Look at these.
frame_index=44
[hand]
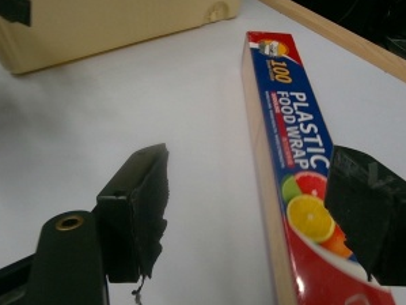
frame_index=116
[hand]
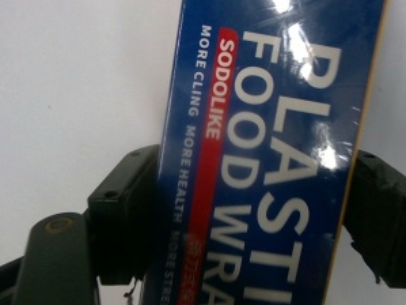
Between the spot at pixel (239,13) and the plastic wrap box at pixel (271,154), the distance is 3.3 centimetres.
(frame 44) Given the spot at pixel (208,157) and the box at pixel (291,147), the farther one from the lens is the spot at pixel (208,157).
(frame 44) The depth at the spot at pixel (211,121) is 31.0 centimetres.
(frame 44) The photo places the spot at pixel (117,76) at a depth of 35.5 centimetres.
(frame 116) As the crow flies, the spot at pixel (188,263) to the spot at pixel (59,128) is 9.5 centimetres.
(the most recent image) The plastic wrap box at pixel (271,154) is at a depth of 6.8 centimetres.
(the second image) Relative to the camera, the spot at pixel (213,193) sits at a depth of 6.9 centimetres.
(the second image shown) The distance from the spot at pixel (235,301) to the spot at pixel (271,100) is 4.9 centimetres.
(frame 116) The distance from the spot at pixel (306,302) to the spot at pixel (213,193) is 3.5 centimetres.
